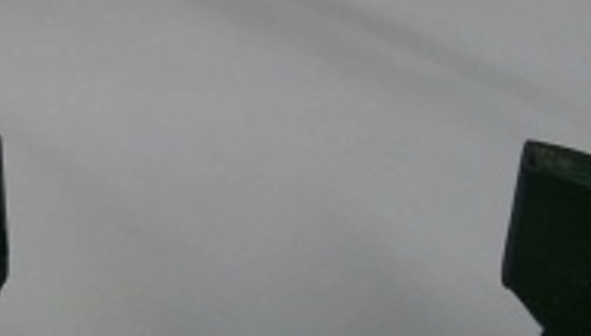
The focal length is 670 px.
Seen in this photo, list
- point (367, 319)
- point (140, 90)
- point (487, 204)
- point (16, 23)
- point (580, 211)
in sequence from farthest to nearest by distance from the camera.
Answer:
point (16, 23) → point (140, 90) → point (487, 204) → point (367, 319) → point (580, 211)

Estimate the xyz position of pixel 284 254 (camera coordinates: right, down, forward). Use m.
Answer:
(-0.004, 0.025, 0.199)

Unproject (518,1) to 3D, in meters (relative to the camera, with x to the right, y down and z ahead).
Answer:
(0.086, -0.066, 0.276)

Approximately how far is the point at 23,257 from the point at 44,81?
7.6 cm

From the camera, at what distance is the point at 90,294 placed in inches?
7.38

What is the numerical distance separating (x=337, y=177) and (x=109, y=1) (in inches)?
4.98

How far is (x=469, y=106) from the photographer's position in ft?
0.786

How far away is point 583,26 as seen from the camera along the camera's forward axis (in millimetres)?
267

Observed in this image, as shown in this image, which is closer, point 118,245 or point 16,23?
point 118,245

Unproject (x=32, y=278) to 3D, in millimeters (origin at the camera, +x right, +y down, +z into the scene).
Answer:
(-77, 33, 189)

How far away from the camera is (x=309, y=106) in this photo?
0.237 metres

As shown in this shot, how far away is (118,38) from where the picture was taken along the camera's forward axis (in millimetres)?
255

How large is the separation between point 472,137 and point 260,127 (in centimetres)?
7.0

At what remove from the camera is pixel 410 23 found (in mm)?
266

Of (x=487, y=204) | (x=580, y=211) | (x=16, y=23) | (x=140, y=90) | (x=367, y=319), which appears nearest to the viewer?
(x=580, y=211)

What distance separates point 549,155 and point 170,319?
120 millimetres

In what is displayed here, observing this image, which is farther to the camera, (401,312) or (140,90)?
(140,90)

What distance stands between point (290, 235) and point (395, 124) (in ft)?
0.188

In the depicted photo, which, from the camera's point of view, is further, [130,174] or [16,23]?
[16,23]

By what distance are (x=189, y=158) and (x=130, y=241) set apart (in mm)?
36

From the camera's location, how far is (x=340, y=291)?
19.3 cm

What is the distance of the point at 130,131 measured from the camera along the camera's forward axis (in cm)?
22.6

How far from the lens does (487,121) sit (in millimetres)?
235
